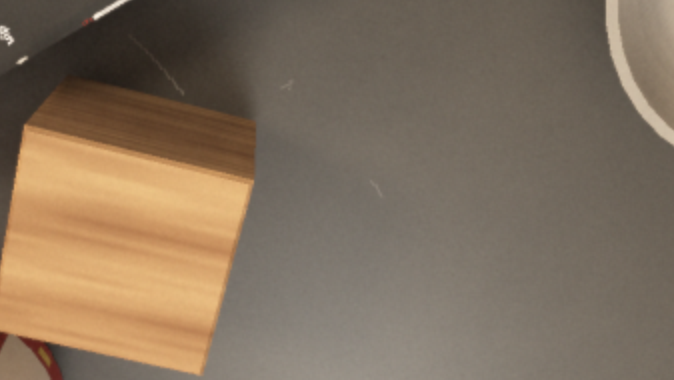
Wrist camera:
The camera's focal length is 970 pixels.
1. What is the range offset of the point at column 539, row 155 behind the point at column 101, row 337 in centimetres?
About 4.9 centimetres further away.
2. If I'm looking through this camera, how far away is the cube at column 125, row 225 in centimetres?
22.7 centimetres or so.
3. From the camera's viewpoint, is the point at column 161, row 285 closer in than the point at column 369, row 97? Answer yes or no.
Yes
4. Given the point at column 183, row 145 and the point at column 363, row 225, return the one closer to the camera.
Going with the point at column 183, row 145.
5. Looking at this photo, what's the depth of the point at column 501, row 283 in centimetres?
About 29.8 centimetres.
